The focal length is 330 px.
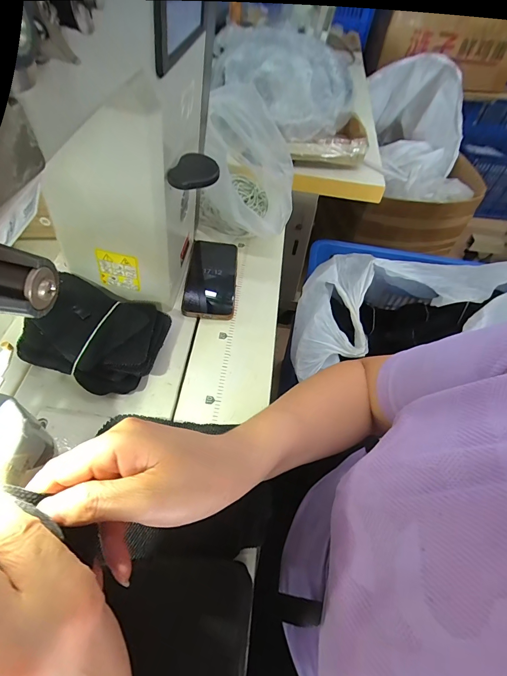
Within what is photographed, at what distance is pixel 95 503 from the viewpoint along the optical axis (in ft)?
0.553

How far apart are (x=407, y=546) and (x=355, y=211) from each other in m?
1.034

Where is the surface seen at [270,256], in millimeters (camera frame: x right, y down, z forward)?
(29, -138, 555)

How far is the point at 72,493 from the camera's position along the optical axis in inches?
6.90

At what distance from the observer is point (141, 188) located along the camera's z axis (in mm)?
312

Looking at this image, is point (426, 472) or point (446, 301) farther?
point (446, 301)

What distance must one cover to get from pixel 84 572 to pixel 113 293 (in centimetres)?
36.0

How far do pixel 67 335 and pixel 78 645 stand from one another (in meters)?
0.307

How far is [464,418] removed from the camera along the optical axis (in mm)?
207

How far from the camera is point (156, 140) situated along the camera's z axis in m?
0.276

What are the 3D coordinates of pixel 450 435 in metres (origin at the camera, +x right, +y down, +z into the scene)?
(0.124, 0.061, 0.205)

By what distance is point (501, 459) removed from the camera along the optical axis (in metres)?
0.172

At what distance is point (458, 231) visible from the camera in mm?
1166

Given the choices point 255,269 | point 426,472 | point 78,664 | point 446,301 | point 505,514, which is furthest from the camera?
point 446,301

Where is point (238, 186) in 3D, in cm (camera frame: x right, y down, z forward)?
(-2.8, -27.4, 58.9)

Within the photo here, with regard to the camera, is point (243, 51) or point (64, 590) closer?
point (64, 590)

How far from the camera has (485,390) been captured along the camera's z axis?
0.202 metres

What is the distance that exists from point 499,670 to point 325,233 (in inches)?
46.07

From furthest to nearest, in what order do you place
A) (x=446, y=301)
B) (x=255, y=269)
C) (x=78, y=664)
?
1. (x=446, y=301)
2. (x=255, y=269)
3. (x=78, y=664)

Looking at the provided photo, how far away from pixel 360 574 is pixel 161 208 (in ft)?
1.142

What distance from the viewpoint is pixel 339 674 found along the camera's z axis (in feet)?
0.587

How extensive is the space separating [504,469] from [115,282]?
0.418 m

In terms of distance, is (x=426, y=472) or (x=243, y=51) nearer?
(x=426, y=472)
